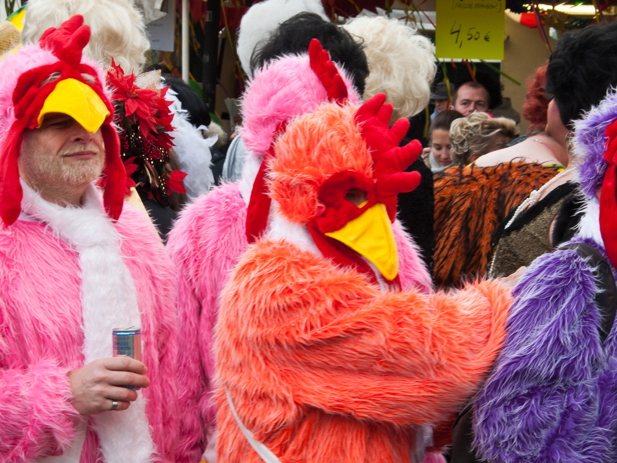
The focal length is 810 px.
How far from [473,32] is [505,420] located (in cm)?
458

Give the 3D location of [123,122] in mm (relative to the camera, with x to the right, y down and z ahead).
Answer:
(-716, -421, 3132)

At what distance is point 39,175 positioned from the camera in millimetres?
2145

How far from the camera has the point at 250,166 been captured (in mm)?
2476

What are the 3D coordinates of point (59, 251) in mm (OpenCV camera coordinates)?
(-659, 52, 2150)

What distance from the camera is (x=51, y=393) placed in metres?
1.94

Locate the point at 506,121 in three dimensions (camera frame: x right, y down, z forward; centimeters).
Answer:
(134, -75, 543)

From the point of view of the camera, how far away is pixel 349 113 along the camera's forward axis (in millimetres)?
1995

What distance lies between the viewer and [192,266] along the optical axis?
98.9 inches

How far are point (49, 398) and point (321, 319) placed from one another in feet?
2.26

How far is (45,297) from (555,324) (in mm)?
1258

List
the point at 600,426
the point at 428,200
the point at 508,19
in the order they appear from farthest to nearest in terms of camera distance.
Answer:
the point at 508,19 → the point at 428,200 → the point at 600,426

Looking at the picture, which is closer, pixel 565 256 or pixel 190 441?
pixel 565 256

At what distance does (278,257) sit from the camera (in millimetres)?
1886

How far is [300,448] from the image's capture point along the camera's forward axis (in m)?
1.88

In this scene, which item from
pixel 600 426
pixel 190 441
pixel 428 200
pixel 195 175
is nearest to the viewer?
pixel 600 426

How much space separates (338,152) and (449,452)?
144 centimetres

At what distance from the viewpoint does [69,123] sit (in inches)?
85.2

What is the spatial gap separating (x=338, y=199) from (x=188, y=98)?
9.03 feet

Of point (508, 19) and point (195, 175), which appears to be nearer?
point (195, 175)

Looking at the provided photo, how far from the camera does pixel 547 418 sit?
186 centimetres

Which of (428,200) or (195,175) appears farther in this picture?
(195,175)

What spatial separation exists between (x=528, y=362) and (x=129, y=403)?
0.97 meters
